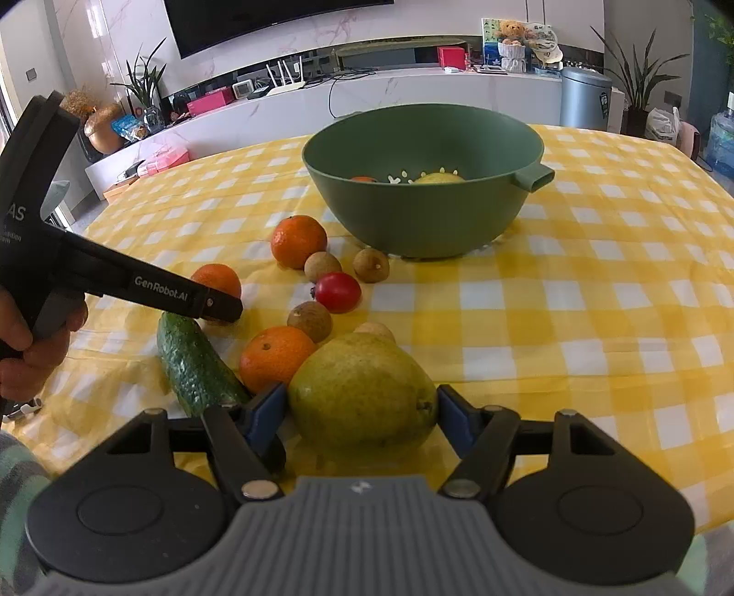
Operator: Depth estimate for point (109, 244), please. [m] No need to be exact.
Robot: 0.41 m
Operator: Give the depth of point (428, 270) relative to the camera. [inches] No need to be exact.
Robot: 10 in
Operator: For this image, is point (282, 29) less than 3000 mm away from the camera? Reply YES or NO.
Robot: YES
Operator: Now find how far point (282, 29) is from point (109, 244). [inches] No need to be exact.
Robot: 66 in
